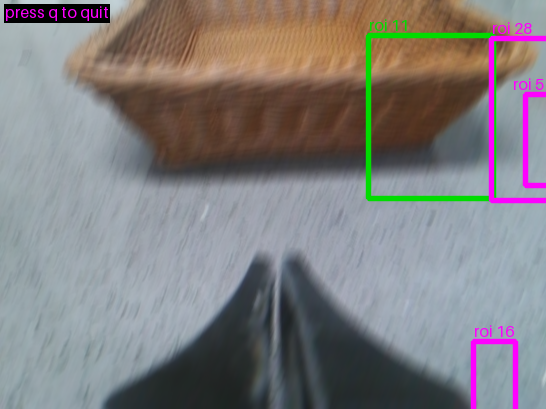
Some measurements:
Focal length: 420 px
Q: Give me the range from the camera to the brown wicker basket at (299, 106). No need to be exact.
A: Roughly 22 cm
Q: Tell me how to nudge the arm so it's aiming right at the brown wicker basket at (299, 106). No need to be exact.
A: 2 cm right and 3 cm up
